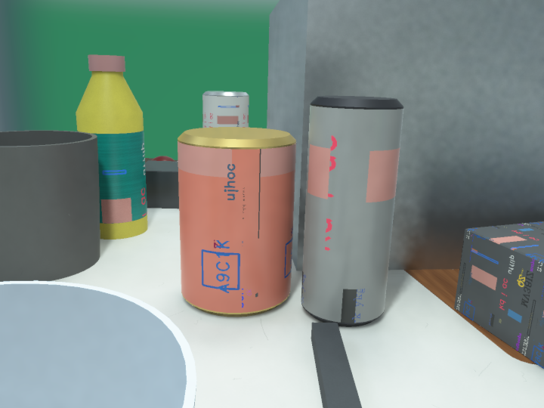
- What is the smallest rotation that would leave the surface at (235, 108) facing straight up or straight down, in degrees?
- 90°
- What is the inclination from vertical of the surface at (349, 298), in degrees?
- 0°
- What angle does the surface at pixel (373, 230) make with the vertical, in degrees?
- 0°
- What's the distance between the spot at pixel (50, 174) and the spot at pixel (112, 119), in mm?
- 97 mm
